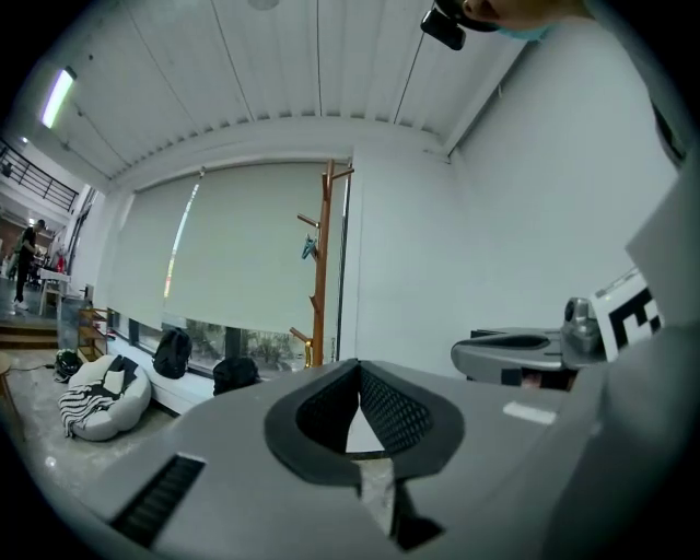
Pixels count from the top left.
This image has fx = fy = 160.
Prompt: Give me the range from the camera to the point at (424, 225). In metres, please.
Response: About 1.172m

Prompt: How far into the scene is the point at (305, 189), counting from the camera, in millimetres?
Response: About 1384mm

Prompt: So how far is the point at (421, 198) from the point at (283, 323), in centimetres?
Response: About 147.7cm

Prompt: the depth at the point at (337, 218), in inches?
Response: About 53.2in

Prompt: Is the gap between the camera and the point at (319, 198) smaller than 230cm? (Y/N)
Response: Y

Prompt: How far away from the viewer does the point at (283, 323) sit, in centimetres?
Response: About 117.2cm

